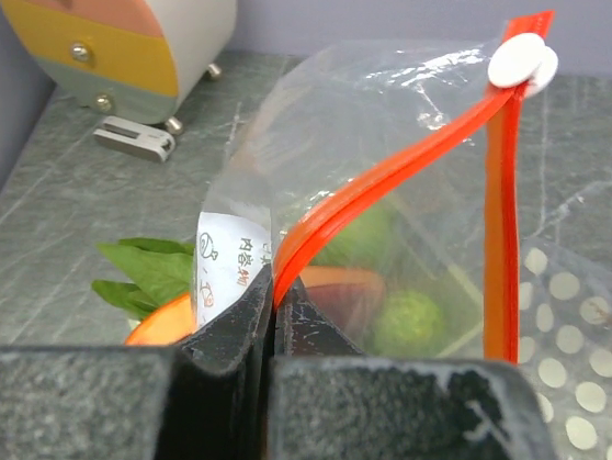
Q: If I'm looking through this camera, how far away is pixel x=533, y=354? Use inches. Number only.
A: 18
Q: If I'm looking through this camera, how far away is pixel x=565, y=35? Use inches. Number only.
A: 25
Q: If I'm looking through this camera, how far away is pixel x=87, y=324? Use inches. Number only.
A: 18
